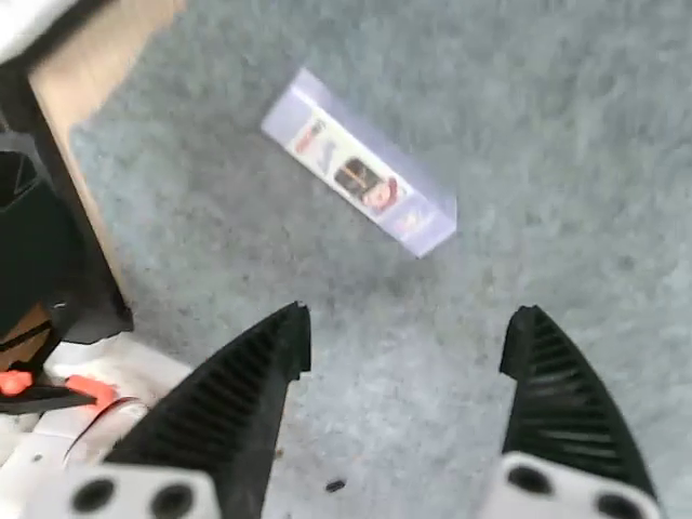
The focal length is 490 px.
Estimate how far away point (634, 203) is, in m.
0.139
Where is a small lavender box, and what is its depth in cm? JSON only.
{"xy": [383, 183], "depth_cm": 14.8}
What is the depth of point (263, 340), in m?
0.118
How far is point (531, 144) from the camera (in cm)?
13.3
